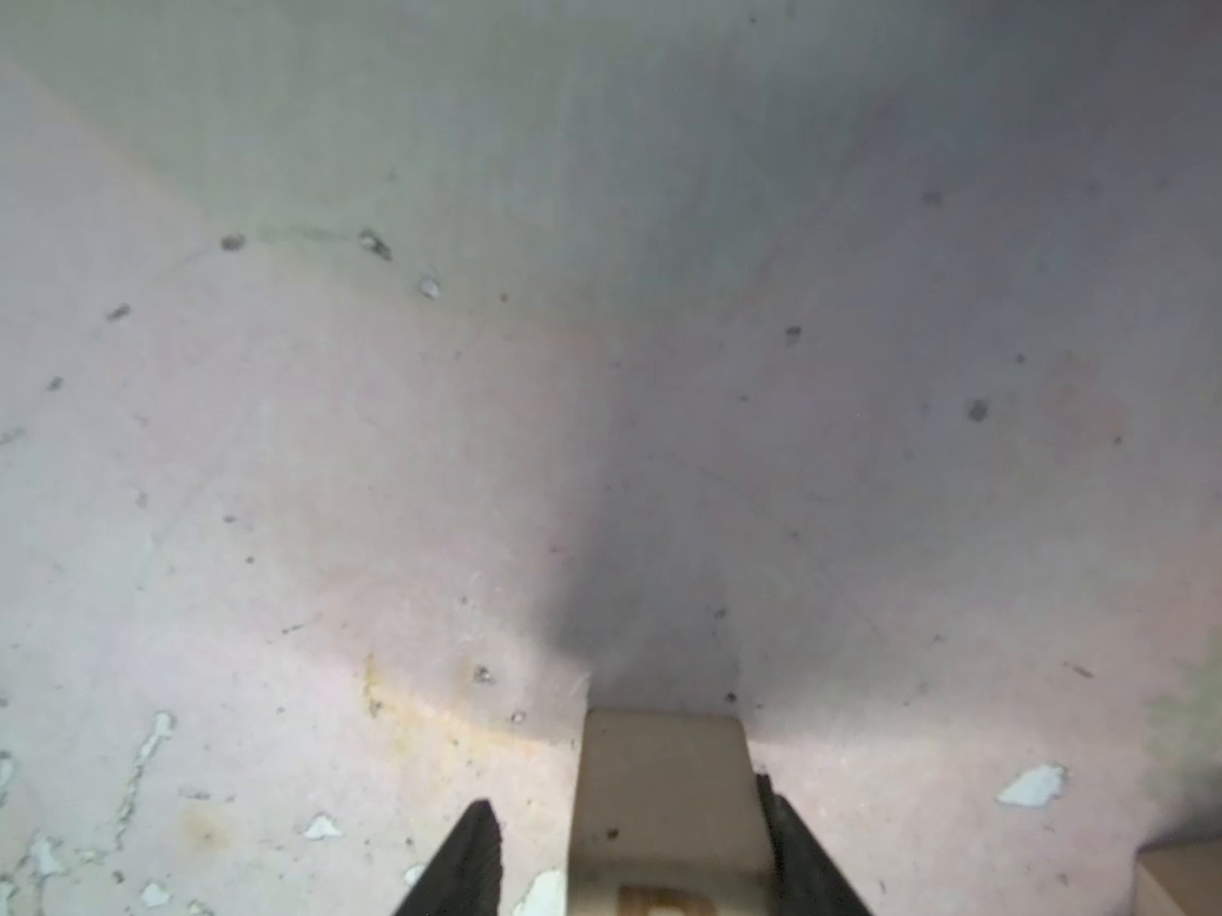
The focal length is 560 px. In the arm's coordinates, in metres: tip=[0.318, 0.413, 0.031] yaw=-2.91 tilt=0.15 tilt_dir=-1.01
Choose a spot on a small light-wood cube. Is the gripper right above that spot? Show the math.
Small light-wood cube: at (669, 844)
Where the gripper would land: (615, 817)
Offset right in the image ~ 0.008 m
Offset up in the image ~ 0.012 m (measured parallel to the ground, though from here the point appears below the landing spot)
Image right, in the arm's axes = (cos(yaw), sin(yaw)) = (cos(-2.91), sin(-2.91)) = (-0.973, -0.230)
Image up, in the arm's axes = (-sin(yaw), cos(yaw)) = (0.230, -0.973)
Move = offset right * image right + offset up * image up = 0.008 * (-0.973, -0.230) + 0.012 * (0.230, -0.973) = (-0.005, -0.014) m
Target = tip + move = (0.318, 0.413) + (-0.005, -0.014) = (0.313, 0.399) m
Distance to move = sqrt((-0.005)**2 + (-0.014)**2) = 0.015 m
Lined up (within 0.02 m)? 0.015 < 0.02, so yes
